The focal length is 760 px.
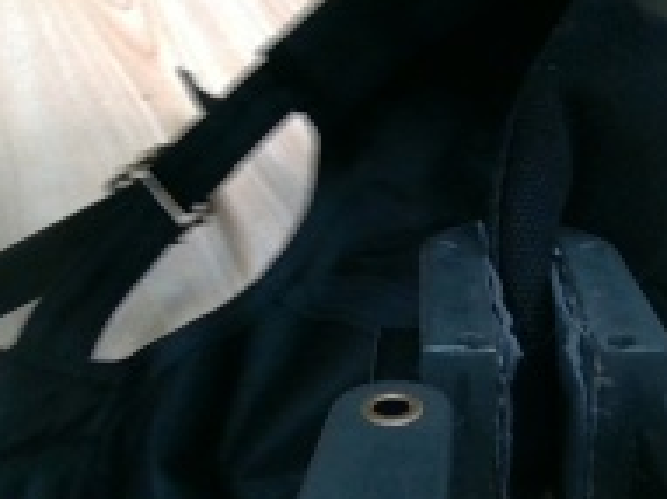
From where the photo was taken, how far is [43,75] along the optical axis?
0.314 metres

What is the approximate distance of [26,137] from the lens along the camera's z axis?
28.7 cm

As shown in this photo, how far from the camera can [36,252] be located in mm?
225

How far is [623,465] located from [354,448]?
2.9cm

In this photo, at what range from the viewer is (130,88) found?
308 mm

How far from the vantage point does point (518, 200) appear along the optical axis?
0.091 metres

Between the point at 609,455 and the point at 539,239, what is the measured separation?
28 mm

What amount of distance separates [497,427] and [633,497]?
0.051 feet

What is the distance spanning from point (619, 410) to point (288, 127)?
0.752 feet

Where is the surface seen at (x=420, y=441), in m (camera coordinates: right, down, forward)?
(0.008, 0.016, 0.065)

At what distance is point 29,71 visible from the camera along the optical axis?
0.315m

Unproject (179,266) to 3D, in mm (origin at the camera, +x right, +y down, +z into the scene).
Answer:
(-45, 5, 240)

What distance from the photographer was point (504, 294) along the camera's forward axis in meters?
0.091

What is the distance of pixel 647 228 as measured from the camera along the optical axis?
0.111 metres

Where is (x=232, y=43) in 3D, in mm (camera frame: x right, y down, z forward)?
(-41, -87, 330)

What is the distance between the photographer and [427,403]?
6.9cm

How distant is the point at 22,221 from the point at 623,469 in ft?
0.737

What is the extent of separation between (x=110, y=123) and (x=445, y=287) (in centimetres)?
22.9
